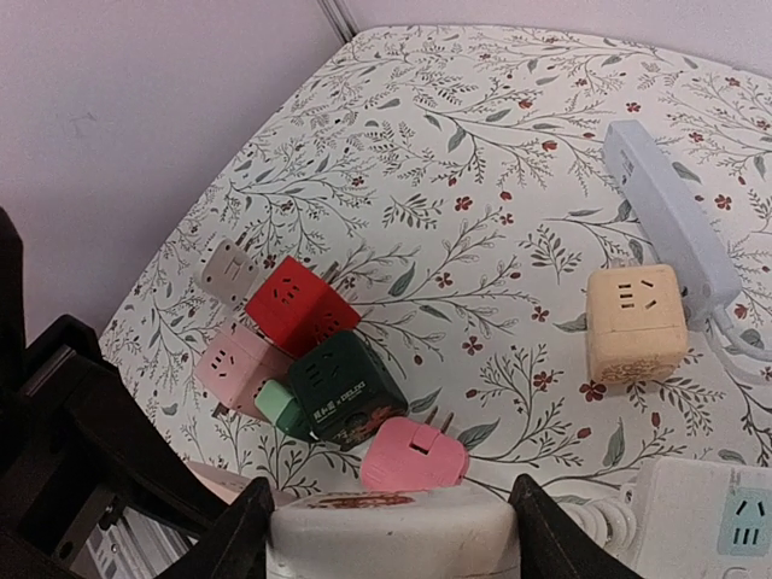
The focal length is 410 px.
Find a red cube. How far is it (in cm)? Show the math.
Position in the image: (296, 308)
Endpoints: (272, 339), (327, 285)
Size in pixels = √((327 - 272)² + (339 - 285)²) = 77 px
True size ≈ 5.7 cm
Distance from the camera = focal length · true size / size in pixels = 410 · 5.7 / 77 = 30.4 cm
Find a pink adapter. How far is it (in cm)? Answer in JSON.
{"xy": [411, 457], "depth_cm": 25.4}
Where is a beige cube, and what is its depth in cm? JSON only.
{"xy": [636, 325], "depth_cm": 19.9}
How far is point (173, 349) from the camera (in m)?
0.42
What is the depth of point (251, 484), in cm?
8.7
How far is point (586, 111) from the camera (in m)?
0.36
